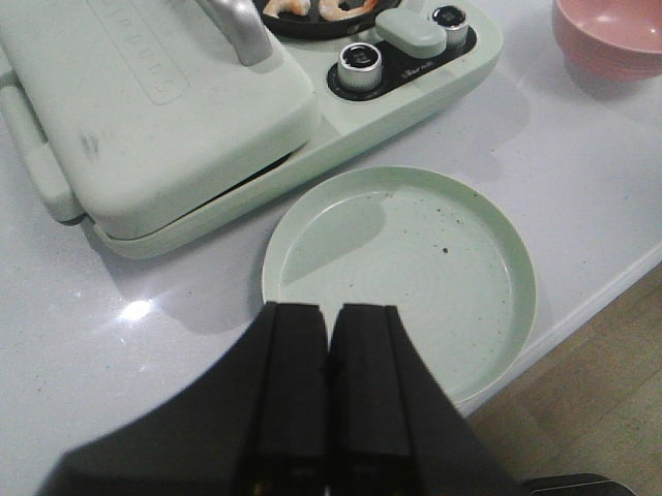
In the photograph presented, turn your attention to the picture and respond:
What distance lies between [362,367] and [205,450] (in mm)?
32

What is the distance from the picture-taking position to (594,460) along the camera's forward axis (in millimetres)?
1002

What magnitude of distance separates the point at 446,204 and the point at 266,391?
32.9 cm

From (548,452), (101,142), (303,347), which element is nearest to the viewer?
(303,347)

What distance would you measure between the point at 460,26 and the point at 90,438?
0.387 m

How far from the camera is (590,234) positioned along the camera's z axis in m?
0.383

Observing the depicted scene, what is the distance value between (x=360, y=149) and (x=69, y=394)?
26.2cm

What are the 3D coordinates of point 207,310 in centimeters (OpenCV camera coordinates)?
(-8.8, 6.0, 35.7)

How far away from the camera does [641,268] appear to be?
0.369 metres

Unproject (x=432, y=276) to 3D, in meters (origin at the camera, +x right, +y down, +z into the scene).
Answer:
(0.072, 0.037, 0.362)

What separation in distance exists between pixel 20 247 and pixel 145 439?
385mm

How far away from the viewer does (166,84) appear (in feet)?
1.088

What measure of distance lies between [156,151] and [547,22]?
416 millimetres

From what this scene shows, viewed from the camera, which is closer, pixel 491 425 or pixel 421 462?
pixel 421 462

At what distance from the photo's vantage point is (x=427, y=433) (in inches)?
2.90

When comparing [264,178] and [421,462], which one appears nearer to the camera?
[421,462]

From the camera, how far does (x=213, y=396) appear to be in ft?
0.253

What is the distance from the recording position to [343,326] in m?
0.104

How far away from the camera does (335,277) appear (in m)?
0.363

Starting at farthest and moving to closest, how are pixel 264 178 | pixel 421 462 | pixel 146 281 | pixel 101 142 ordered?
pixel 146 281, pixel 264 178, pixel 101 142, pixel 421 462

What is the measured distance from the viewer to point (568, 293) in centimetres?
35.8

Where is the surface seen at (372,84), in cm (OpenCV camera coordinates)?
(3.1, -10.5, 38.0)

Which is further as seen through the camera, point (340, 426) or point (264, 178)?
point (264, 178)
